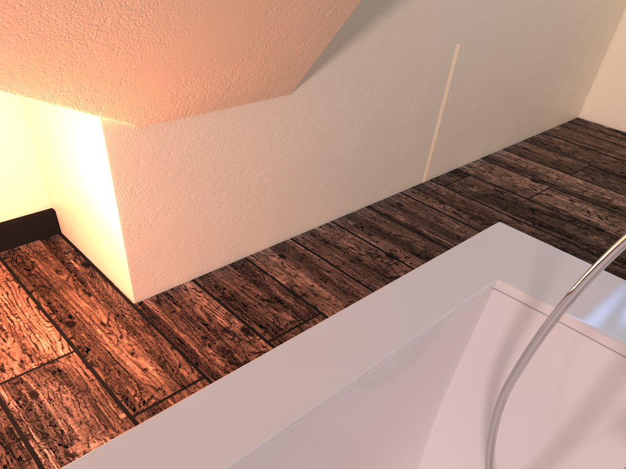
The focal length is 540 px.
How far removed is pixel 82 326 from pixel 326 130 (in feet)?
3.22

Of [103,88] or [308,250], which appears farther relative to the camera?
[308,250]

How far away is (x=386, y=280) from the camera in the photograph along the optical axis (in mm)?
1837

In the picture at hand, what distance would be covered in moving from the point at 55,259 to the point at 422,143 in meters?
1.49

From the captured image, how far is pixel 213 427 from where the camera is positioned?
51 cm

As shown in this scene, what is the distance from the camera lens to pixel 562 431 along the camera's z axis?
73 centimetres

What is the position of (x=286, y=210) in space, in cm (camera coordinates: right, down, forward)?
(-9, -16, 190)

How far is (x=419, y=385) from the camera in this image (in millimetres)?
736

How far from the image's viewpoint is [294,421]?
52 centimetres

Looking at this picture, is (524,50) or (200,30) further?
(524,50)

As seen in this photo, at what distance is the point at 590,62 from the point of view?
3.07 m

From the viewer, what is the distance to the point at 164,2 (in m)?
0.96

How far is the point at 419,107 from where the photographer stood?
7.01ft

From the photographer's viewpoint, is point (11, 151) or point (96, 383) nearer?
point (96, 383)

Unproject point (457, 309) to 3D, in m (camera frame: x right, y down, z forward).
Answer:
(0.18, 0.07, 0.68)

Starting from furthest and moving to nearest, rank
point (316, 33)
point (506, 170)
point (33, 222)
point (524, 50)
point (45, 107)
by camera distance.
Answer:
point (506, 170) → point (524, 50) → point (33, 222) → point (45, 107) → point (316, 33)

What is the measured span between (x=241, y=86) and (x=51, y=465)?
1014 mm

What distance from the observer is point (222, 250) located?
5.87ft

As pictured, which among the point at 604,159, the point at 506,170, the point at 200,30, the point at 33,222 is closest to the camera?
the point at 200,30

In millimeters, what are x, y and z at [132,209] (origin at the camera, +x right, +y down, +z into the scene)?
(-483, -126, 1454)

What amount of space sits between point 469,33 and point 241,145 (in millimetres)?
1105

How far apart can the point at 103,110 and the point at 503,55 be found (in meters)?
1.84

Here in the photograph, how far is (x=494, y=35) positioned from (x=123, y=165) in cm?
166
